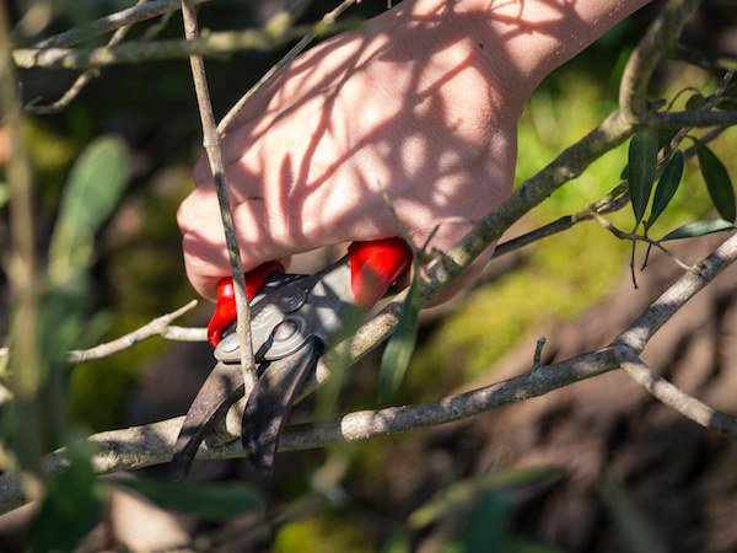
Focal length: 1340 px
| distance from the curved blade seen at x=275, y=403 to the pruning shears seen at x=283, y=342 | 4 centimetres. |
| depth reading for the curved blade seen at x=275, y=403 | 46 centimetres. |
